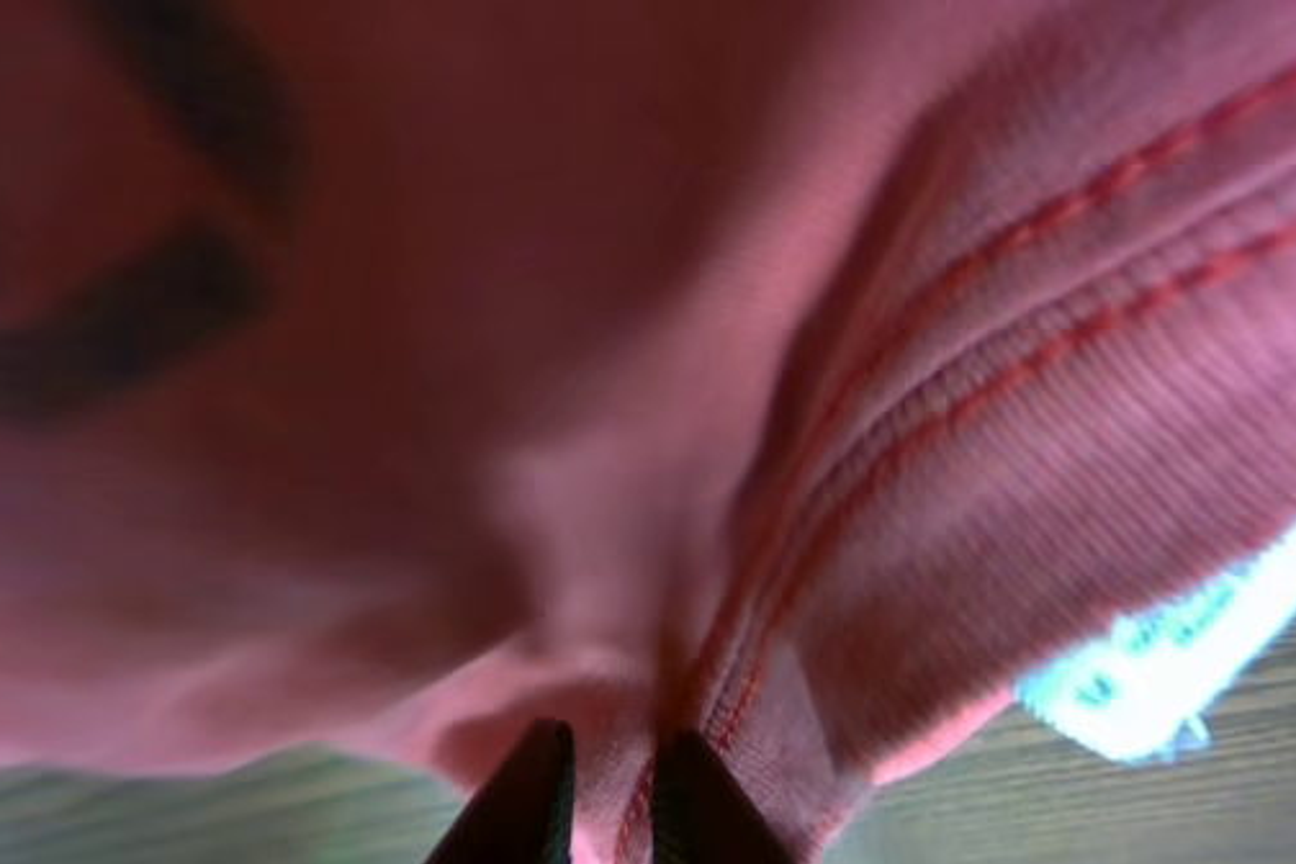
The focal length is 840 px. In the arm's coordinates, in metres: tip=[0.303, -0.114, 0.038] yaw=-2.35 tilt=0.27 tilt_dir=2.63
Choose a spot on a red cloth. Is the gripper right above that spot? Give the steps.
Red cloth: pixel (453, 369)
Going straight down, the gripper lands at: (594, 473)
Offset right in the image ≈ -0.020 m
Offset up in the image ≈ 0.021 m
Image right, in the arm's axes = (cos(yaw), sin(yaw)) = (cos(-2.35), sin(-2.35)) = (-0.703, -0.711)
Image up, in the arm's axes = (-sin(yaw), cos(yaw)) = (0.711, -0.703)
Move = offset right × image right + offset up × image up = -0.020 × (-0.703, -0.711) + 0.021 × (0.711, -0.703) = (0.029, -0.001) m
Target = tip + move = (0.303, -0.114) + (0.029, -0.001) = (0.332, -0.115) m
Length of the move = √(0.029² + (-0.001)²) = 0.029 m
Lined up (within 0.02 m)? 0.029 ≥ 0.02, so no
